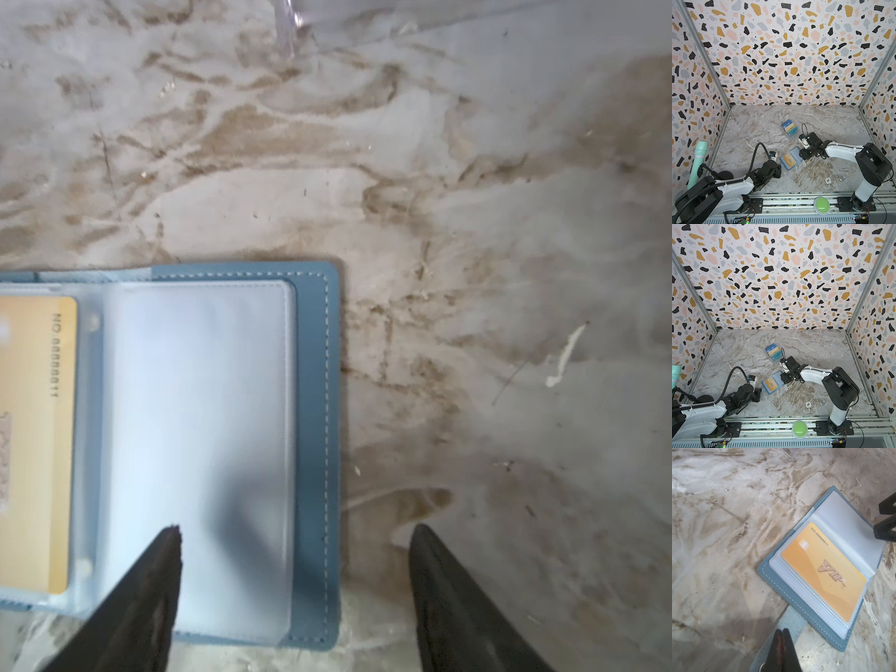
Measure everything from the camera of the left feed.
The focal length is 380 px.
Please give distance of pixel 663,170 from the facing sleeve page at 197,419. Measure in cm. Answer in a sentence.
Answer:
The segment joining pixel 663,170 and the facing sleeve page at 197,419 has a length of 14.4 cm.
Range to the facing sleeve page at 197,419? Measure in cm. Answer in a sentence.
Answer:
The camera is separated from the facing sleeve page at 197,419 by 10.8 cm.
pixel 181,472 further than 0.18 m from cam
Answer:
nope
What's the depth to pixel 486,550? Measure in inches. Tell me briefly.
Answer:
From the lens, pixel 486,550 is about 4.3 in away.
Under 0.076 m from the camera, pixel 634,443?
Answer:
nope
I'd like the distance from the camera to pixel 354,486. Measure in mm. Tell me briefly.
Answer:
Pixel 354,486 is at a depth of 112 mm.
